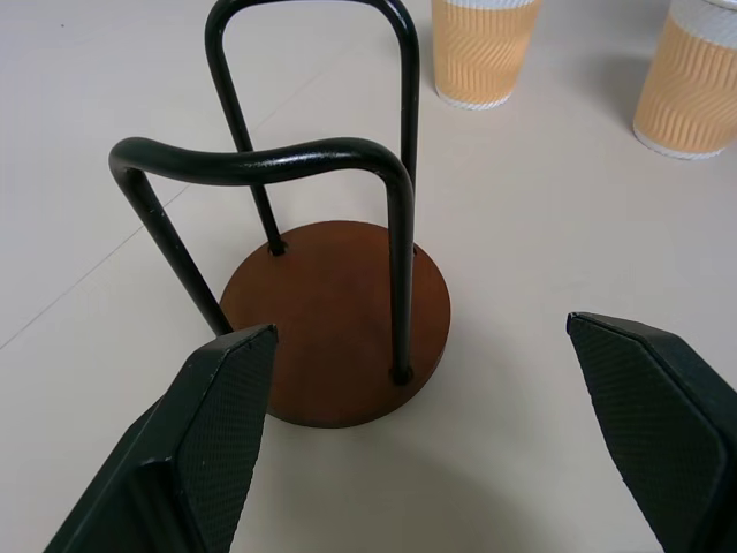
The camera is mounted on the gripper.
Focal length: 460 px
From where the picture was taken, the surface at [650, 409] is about 7.4 cm away.
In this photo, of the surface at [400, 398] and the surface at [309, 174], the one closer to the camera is the surface at [309, 174].
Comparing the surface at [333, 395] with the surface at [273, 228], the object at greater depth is the surface at [273, 228].
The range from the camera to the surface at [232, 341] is 8.8 cm.
